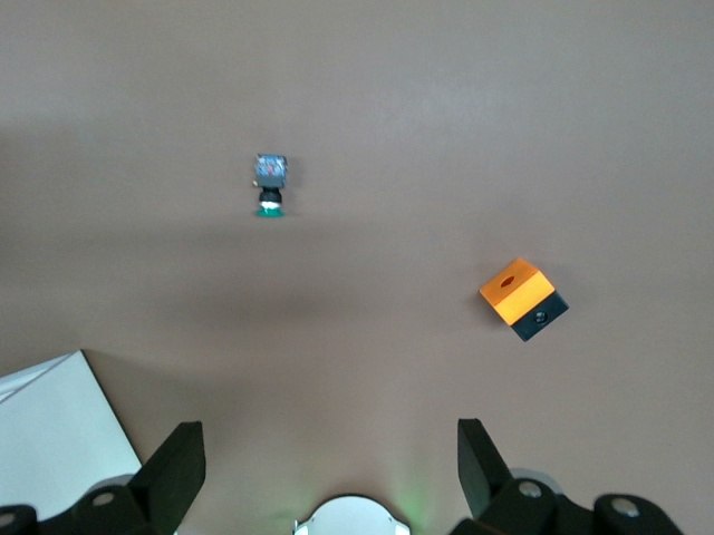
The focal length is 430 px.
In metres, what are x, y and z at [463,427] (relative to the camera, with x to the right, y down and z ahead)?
(0.034, 0.051, 0.140)

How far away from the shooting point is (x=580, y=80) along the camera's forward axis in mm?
537

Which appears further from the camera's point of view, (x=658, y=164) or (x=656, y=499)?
(x=656, y=499)

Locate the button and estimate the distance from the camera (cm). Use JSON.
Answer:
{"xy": [269, 184], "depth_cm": 54.7}

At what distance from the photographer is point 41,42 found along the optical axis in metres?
0.53

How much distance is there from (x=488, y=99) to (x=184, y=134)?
1.287 feet

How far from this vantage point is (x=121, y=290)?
61.0 cm

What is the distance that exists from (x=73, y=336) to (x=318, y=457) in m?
0.41

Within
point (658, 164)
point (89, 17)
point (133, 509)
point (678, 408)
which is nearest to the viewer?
point (133, 509)

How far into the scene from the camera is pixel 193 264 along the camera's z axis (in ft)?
1.97

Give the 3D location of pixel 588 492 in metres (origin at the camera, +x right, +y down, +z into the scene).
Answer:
(0.371, 0.362, 0.693)

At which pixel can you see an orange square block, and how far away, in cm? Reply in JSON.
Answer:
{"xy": [520, 295], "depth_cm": 53.1}

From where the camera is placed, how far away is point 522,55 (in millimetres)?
530

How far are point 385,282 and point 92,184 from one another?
0.42m

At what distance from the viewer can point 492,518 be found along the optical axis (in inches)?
3.66

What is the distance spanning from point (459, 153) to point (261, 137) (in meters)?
0.26

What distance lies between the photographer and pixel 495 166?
1.852ft

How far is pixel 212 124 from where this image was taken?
1.820 feet

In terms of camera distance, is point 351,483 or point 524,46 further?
point 351,483
